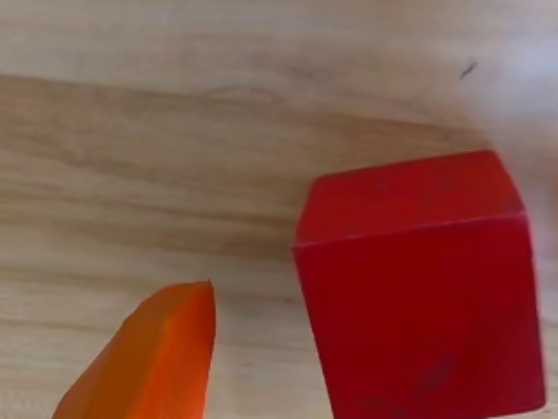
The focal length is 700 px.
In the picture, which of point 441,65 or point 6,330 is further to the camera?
point 6,330

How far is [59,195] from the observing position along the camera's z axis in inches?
6.49

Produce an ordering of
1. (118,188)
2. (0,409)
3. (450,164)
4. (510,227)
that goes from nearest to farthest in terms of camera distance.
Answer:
1. (510,227)
2. (450,164)
3. (118,188)
4. (0,409)

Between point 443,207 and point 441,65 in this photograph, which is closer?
point 443,207

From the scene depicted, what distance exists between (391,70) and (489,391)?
67mm

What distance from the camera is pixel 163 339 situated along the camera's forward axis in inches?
4.51

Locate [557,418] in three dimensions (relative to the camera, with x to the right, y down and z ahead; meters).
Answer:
(0.070, 0.053, 0.167)

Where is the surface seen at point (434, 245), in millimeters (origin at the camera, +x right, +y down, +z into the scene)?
(25, 6, 113)

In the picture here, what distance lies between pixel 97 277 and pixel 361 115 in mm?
73

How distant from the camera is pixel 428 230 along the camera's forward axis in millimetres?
113

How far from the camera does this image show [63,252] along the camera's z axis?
0.557 feet

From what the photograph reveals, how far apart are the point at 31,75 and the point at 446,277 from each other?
3.83 inches

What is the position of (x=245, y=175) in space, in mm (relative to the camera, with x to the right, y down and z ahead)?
(-7, -7, 157)

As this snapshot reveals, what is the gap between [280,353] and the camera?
0.171m

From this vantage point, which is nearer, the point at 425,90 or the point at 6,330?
the point at 425,90

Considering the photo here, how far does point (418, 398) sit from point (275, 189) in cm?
5.7

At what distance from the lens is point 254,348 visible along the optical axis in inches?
6.76

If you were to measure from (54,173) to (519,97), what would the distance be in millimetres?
102

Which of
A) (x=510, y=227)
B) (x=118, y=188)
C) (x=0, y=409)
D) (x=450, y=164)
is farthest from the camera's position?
(x=0, y=409)

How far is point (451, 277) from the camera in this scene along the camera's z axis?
0.115m

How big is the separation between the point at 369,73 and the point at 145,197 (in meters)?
0.057

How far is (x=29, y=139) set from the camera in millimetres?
161

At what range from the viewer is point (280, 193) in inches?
6.19
